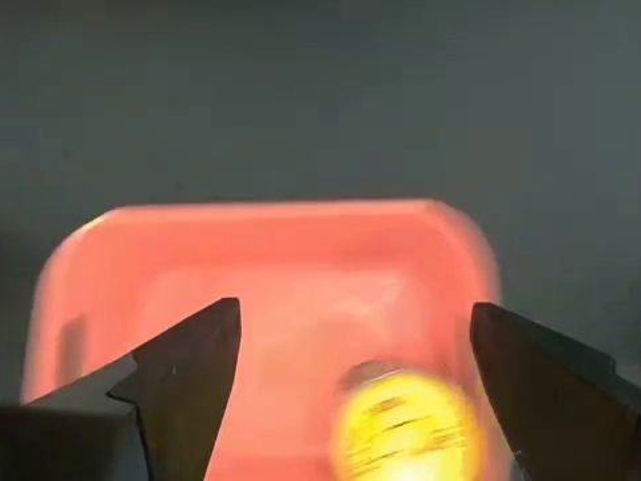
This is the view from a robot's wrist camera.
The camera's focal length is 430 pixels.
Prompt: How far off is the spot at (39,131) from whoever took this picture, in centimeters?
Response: Somewhere near 30.7 centimeters.

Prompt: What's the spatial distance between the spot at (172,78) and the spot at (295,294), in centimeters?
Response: About 18.1 centimeters.

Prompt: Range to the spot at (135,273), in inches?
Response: Its depth is about 10.0 inches.

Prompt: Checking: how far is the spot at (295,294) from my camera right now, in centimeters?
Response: Close to 27.4 centimeters.

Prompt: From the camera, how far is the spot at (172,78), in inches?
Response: It's about 12.3 inches away.

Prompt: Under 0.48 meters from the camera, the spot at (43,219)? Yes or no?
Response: Yes.

